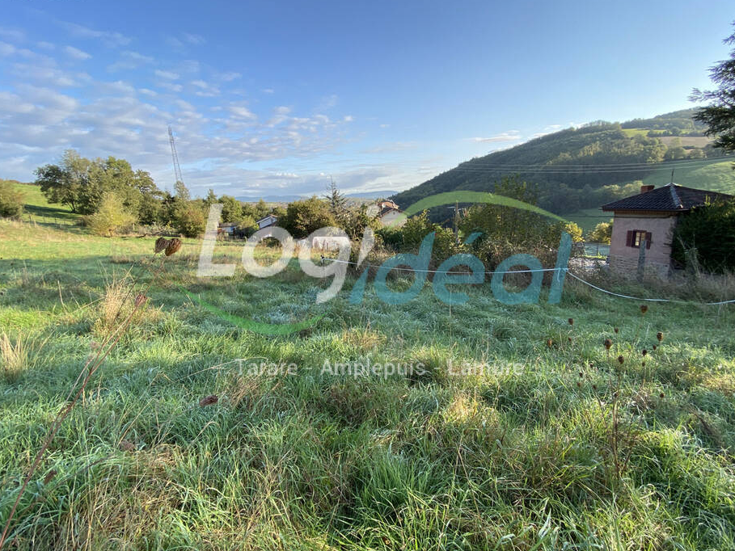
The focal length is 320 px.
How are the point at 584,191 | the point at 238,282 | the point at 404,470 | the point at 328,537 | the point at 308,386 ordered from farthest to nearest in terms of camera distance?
the point at 584,191 > the point at 238,282 > the point at 308,386 > the point at 404,470 > the point at 328,537

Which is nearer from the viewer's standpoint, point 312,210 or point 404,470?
point 404,470

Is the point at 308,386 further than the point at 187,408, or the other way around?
the point at 308,386

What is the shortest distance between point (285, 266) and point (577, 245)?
760cm

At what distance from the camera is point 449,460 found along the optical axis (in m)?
1.67

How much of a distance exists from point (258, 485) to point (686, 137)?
78.1 meters

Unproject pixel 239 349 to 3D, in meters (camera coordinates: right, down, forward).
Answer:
(-1.22, 0.72, 3.13)

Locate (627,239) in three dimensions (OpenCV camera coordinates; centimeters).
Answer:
(1473, -201, 1803)

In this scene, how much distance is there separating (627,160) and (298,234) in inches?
1918

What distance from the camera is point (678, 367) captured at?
2.91 metres

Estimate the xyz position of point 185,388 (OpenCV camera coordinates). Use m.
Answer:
(-1.32, 0.83, 2.37)

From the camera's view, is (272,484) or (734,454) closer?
(272,484)

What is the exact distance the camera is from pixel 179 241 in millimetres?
1307

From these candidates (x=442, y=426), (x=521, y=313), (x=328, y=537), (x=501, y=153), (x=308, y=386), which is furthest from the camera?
(x=501, y=153)

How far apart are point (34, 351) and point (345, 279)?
200 inches

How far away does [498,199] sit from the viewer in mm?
10350

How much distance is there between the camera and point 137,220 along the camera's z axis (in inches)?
1300

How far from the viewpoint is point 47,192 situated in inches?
1511

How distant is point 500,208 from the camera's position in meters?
10.2

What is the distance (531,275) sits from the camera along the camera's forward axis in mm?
7466

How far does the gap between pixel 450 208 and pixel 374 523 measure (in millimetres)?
30689

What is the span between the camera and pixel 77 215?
1380 inches

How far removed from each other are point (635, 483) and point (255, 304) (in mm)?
5016
